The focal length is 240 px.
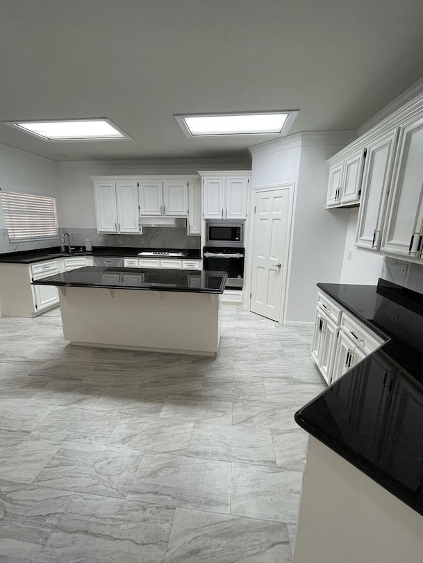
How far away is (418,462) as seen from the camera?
0.67 metres

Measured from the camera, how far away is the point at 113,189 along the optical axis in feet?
15.6

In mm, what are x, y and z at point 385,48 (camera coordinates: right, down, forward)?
(1183, -1580, 1635)

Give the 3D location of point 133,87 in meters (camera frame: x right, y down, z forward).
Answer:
(-0.70, -1.74, 2.15)

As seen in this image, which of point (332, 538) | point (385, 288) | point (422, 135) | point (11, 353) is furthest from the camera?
point (11, 353)

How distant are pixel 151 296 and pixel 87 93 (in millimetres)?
2074

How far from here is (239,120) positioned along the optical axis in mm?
2895

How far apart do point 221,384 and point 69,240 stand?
4714 mm

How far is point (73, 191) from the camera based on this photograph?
5.20 m

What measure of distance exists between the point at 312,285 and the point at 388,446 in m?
3.13

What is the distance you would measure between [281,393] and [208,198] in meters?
3.25

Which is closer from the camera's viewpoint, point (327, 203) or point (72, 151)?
point (327, 203)

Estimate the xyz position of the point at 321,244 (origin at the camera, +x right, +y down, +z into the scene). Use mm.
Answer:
(1577, -540, 3491)

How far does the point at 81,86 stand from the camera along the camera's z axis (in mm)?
2162

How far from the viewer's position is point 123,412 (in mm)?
2030

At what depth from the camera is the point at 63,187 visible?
17.0 feet

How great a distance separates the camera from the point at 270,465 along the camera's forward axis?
1.61 metres

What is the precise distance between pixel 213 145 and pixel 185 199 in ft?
3.67

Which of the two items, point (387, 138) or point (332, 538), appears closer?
point (332, 538)

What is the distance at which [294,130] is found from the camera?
311 centimetres

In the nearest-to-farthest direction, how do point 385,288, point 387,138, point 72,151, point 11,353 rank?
point 387,138 < point 385,288 < point 11,353 < point 72,151

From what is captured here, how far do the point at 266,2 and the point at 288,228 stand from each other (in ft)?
8.21

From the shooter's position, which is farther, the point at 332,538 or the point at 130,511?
the point at 130,511
